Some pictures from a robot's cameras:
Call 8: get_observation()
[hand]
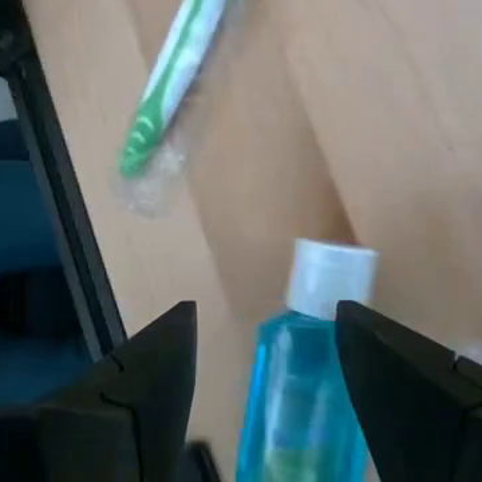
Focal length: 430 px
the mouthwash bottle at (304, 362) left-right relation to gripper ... Right.
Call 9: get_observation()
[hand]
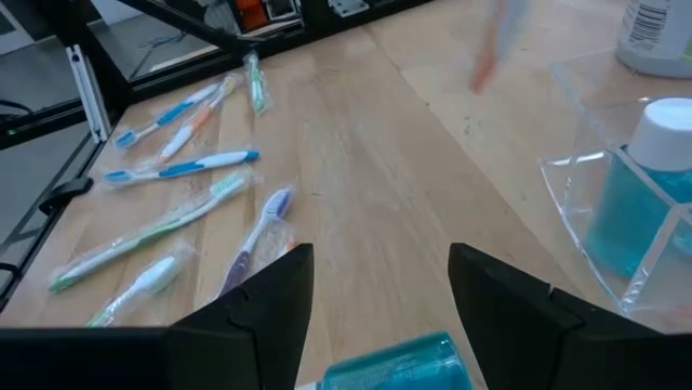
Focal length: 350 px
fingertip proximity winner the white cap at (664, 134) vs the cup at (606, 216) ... The white cap.
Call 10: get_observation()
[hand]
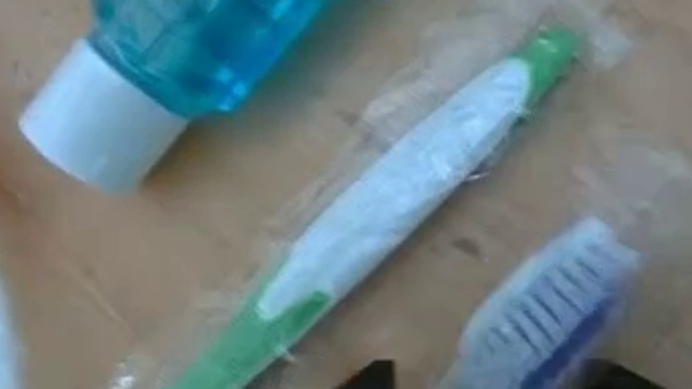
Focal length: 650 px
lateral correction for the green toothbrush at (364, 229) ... Left.
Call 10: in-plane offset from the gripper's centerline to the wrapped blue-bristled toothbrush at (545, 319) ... 0.6 centimeters to the right; 1.8 centimeters up.
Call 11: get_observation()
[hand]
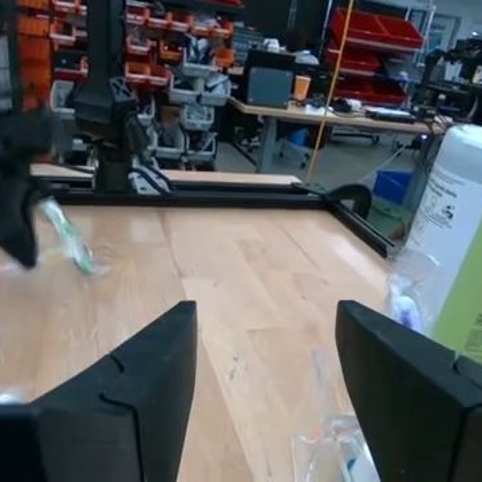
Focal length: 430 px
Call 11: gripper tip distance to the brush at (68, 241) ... 43.8 centimeters.
